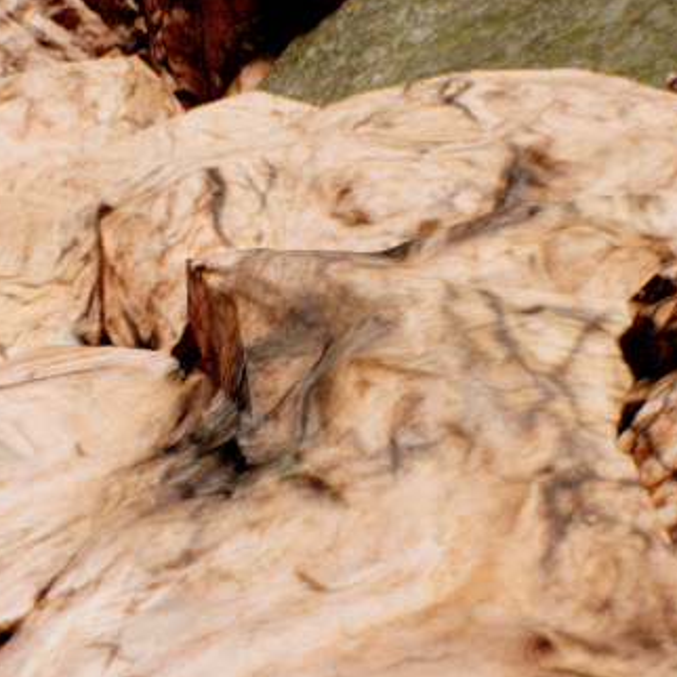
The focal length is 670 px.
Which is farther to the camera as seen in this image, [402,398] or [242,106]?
[242,106]

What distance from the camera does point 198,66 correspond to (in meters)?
42.4

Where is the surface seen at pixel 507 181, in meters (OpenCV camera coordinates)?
(2.92, -2.81, 12.23)

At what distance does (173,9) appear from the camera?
137ft

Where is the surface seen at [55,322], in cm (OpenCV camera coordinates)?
(-648, -38, 1467)

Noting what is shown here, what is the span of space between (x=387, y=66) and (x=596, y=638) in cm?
2725

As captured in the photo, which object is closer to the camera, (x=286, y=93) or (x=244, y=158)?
(x=244, y=158)

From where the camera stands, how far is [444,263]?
32.7ft

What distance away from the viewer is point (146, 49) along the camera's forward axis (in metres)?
53.1

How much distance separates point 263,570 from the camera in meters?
5.96

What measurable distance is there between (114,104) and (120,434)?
22.5 metres

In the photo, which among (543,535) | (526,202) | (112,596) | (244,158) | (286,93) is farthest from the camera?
(286,93)

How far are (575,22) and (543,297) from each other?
1563 cm

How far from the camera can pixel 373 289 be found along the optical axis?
9.16 m

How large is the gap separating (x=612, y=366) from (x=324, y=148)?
8136 millimetres

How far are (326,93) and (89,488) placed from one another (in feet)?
79.1

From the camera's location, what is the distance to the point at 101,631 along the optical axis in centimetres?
546

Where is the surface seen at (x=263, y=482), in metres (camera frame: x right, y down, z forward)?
(-0.83, 1.51, 7.15)

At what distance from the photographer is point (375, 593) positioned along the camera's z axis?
17.0ft

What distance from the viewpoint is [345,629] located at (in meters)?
4.75

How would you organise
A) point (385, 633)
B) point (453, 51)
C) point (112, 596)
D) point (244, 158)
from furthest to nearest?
1. point (453, 51)
2. point (244, 158)
3. point (112, 596)
4. point (385, 633)

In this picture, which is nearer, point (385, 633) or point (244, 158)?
point (385, 633)

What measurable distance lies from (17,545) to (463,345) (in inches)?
227
